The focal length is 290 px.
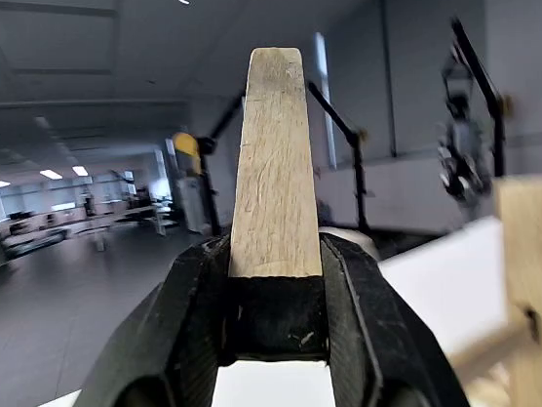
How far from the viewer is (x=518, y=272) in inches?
7.39

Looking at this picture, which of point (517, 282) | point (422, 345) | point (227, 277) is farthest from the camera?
point (517, 282)

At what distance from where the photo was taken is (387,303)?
0.197 ft

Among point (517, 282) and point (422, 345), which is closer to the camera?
point (422, 345)

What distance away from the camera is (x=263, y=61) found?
156 millimetres

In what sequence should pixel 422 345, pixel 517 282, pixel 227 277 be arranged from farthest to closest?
pixel 517 282 → pixel 227 277 → pixel 422 345

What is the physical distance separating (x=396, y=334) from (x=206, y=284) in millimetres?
42

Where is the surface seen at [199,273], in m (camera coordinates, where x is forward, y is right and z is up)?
(0.068, -0.016, -0.016)

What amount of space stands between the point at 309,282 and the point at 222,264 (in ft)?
0.083

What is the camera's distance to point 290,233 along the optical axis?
94 mm

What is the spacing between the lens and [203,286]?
67mm

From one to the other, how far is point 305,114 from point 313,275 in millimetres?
81

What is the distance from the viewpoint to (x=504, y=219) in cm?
19.4

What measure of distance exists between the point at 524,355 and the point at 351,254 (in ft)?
0.667

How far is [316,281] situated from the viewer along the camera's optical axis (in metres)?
0.083

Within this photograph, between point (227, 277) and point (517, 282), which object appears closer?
point (227, 277)

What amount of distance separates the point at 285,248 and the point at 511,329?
0.602 ft

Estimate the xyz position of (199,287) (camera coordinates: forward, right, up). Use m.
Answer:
(0.065, -0.016, -0.019)

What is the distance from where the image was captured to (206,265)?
0.233 feet

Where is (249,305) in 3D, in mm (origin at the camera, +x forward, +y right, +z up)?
(82, -6, -29)

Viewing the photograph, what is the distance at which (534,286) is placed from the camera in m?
0.181
